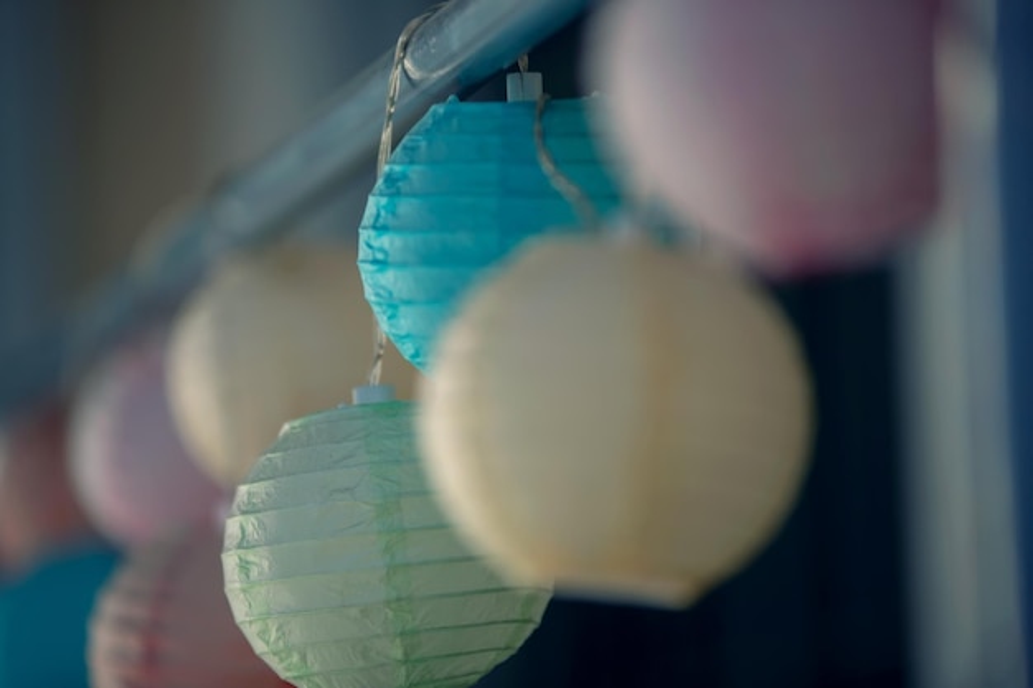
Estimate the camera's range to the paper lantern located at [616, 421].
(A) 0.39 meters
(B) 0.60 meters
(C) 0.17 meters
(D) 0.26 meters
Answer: B
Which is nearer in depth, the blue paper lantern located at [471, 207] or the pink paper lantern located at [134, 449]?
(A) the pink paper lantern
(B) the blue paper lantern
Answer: B
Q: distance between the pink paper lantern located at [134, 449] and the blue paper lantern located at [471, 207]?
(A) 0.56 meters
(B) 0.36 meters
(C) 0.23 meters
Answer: B
